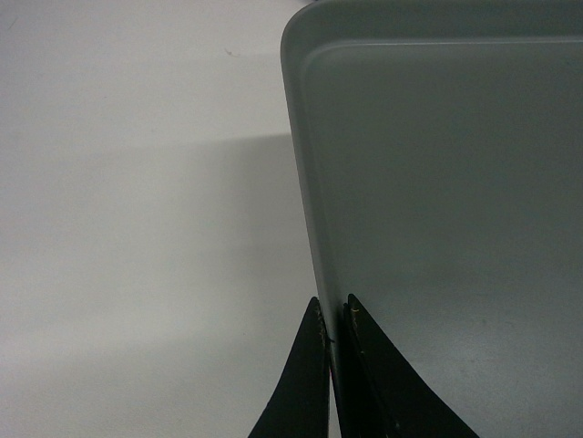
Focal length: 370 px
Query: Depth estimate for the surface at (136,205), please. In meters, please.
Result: 0.202
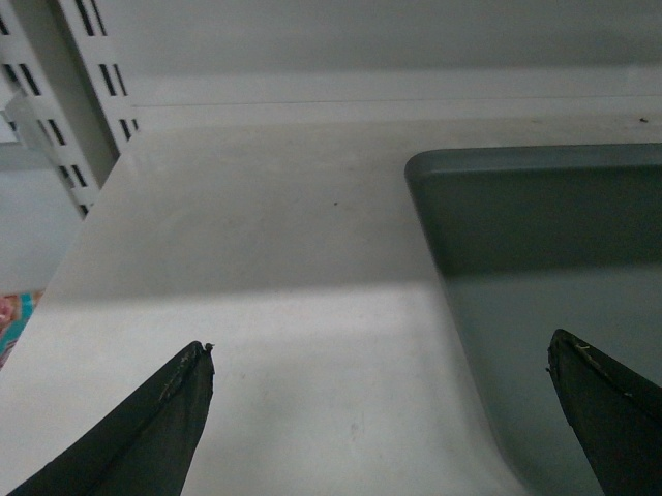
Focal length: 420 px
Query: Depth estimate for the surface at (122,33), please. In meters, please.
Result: 0.337
